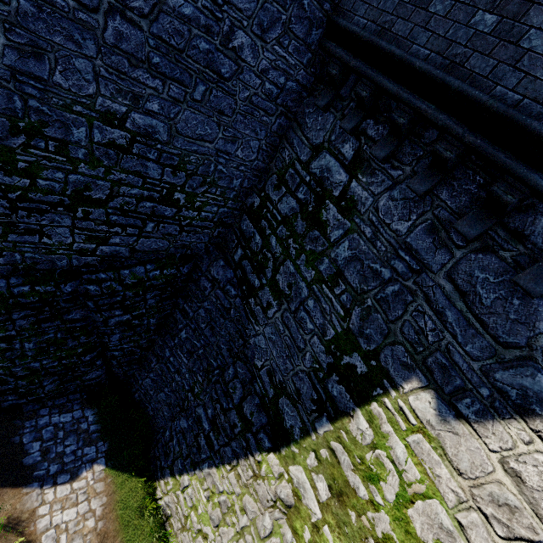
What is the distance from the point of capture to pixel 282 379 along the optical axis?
264 inches

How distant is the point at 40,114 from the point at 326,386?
7.25m

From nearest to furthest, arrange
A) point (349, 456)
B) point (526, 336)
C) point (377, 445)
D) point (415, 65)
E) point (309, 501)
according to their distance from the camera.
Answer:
point (526, 336)
point (415, 65)
point (377, 445)
point (349, 456)
point (309, 501)

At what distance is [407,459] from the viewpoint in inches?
176

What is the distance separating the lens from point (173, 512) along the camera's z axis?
8.70 meters

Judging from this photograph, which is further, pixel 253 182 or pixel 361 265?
pixel 253 182

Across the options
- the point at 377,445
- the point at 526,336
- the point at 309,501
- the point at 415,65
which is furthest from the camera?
the point at 309,501

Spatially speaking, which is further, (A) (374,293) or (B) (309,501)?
(B) (309,501)

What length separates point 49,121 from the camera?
470 cm

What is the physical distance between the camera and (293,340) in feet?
21.2

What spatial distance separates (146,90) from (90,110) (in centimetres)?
104

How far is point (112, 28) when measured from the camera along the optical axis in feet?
13.6

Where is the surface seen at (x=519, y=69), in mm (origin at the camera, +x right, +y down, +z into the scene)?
(2919, -2380, 3193)

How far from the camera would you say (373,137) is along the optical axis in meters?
5.07

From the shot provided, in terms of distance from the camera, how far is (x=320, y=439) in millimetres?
5809

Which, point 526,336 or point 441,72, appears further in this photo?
point 441,72

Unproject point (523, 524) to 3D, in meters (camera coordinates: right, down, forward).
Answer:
(3.19, 3.20, 3.43)

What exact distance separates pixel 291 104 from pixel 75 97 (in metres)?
4.28

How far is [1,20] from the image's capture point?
12.0 ft

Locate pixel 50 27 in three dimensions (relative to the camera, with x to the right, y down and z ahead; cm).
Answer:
(-317, -350, 389)

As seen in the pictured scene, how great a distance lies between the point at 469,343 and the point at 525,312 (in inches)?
30.5

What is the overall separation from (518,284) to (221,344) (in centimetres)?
717

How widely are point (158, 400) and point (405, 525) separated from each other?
850 cm
